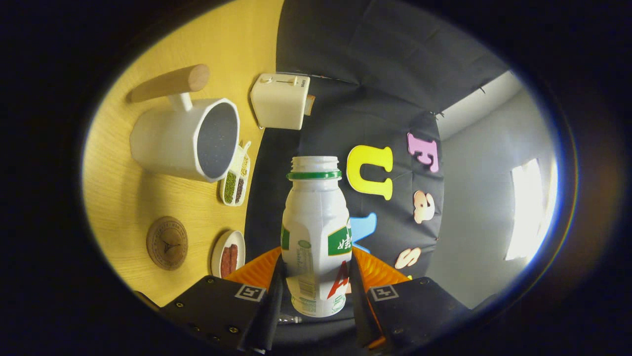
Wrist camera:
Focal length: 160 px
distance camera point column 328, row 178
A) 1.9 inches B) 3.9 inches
B)
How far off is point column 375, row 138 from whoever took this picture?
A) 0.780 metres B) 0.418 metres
A)
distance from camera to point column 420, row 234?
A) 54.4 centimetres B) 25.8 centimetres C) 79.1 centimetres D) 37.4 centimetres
C)
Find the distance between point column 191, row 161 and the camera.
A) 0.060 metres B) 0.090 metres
B)
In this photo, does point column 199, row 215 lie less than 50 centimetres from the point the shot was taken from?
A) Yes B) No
A)
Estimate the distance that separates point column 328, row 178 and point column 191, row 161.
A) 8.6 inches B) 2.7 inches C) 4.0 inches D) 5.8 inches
C)
